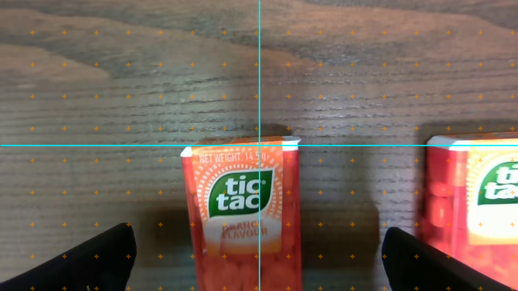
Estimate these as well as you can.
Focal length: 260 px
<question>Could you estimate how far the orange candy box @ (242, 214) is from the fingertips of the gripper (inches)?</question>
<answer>0.7 inches.</answer>
